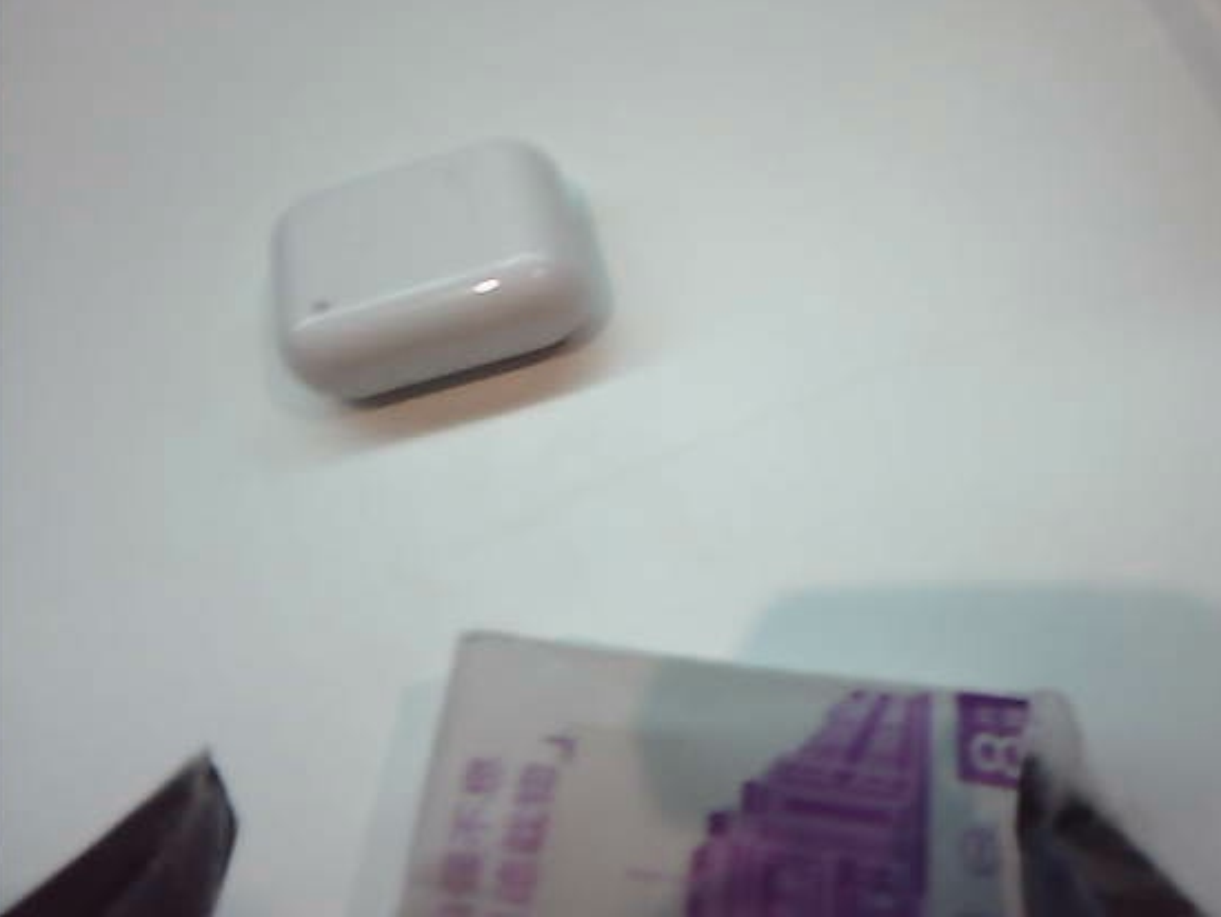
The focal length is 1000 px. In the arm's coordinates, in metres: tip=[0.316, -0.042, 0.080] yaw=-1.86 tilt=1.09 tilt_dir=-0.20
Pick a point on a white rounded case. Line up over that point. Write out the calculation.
White rounded case: at (438, 265)
Where the gripper would land: (659, 830)
Offset right in the image: about -0.046 m
Offset up in the image: about 0.094 m
Image right, in the arm's axes = (cos(yaw), sin(yaw)) = (cos(-1.86), sin(-1.86)) = (-0.285, -0.958)
Image up, in the arm's axes = (-sin(yaw), cos(yaw)) = (0.958, -0.285)
Move = offset right * image right + offset up * image up = -0.046 * (-0.285, -0.958) + 0.094 * (0.958, -0.285) = (0.103, 0.017) m
New position = tip + move = (0.316, -0.042) + (0.103, 0.017) = (0.419, -0.025) m
Distance to move = sqrt(0.103^2 + 0.017^2) = 0.104 m
Already lined up (within 0.02 m)? 0.104 >= 0.02, so no
